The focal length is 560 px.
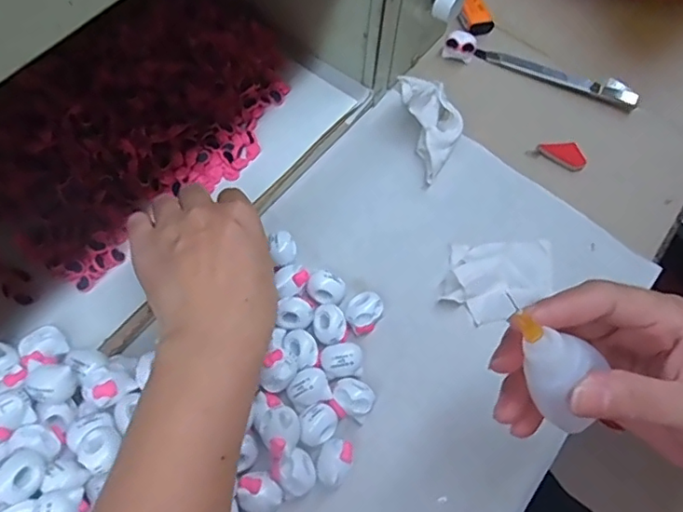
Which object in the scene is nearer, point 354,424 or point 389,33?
point 354,424

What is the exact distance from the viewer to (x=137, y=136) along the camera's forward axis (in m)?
0.371

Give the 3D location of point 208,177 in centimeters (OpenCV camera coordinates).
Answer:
(-9.1, -5.4, 38.5)

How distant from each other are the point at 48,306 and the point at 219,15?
0.244m

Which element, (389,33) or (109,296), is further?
(389,33)

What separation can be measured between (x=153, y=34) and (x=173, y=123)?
0.074m

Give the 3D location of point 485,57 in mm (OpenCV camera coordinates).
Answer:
(121, -166, 472)

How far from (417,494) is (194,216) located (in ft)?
0.670

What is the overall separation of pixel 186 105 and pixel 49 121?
0.088 meters

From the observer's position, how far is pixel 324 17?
1.301 feet

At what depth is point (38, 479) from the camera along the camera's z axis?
0.278 metres

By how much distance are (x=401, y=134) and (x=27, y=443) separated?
1.042ft

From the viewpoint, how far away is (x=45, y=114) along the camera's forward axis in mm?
371

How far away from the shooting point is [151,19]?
408mm

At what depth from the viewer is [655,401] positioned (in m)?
0.211

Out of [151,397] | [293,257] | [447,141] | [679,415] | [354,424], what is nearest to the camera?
[679,415]

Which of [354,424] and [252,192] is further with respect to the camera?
[252,192]

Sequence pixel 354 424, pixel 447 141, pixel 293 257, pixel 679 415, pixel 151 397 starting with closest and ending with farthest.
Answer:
pixel 679 415 → pixel 151 397 → pixel 354 424 → pixel 293 257 → pixel 447 141

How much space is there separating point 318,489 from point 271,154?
0.731ft

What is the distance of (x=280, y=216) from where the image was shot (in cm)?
39.9

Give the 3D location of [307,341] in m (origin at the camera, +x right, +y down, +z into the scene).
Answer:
(-0.021, 0.052, 0.345)

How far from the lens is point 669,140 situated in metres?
0.450

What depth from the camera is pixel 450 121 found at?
423 mm
